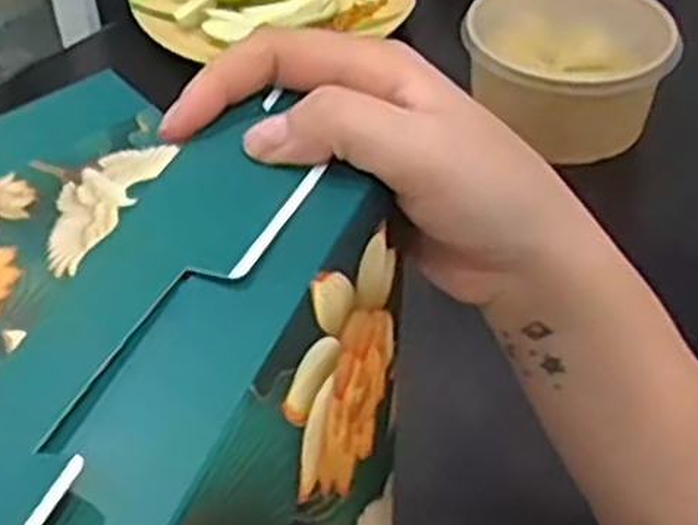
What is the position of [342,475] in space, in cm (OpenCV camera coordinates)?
(-0.2, 6.3, 28.4)

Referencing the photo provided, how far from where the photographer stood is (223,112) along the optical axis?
0.31 meters

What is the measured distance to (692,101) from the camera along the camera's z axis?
3.414ft

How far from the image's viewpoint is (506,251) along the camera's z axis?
302mm

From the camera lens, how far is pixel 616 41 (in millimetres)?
664

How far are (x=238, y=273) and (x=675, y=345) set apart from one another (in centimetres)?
17.8

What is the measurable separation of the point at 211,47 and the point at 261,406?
0.58 m

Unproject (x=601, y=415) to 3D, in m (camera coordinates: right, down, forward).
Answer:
(0.091, 0.055, 0.340)

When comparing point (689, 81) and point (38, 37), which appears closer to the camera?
point (689, 81)

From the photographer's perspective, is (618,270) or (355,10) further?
(355,10)

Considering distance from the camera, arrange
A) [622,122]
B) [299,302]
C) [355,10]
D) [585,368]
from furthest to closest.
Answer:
[355,10]
[622,122]
[585,368]
[299,302]

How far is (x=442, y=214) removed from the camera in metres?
0.29

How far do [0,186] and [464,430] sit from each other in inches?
13.95

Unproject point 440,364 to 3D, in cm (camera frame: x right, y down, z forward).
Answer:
(5.3, 5.9, 55.4)

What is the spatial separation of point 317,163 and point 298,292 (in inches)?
1.89

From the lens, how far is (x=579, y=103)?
2.094 feet

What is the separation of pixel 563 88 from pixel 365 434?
15.48 inches

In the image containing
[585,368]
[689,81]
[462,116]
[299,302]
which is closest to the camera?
[299,302]

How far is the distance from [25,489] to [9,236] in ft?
1.52

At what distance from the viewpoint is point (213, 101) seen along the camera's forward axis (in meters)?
0.29

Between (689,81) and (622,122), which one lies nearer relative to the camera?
(622,122)

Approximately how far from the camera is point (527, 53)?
645mm

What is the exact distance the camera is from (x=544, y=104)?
2.123ft
